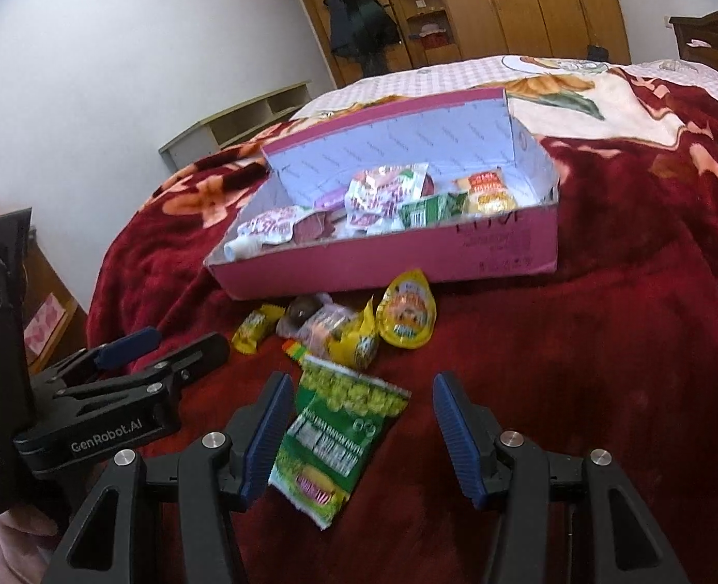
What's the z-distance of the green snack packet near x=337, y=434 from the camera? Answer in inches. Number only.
5.4

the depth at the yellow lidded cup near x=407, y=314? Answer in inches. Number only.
7.6

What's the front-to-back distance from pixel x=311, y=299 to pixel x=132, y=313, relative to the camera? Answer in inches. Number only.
3.2

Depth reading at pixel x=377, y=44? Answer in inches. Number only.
98.6

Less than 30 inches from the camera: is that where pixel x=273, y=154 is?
Yes

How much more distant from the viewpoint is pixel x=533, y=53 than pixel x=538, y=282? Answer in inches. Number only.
63.5

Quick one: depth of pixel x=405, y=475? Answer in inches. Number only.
5.0

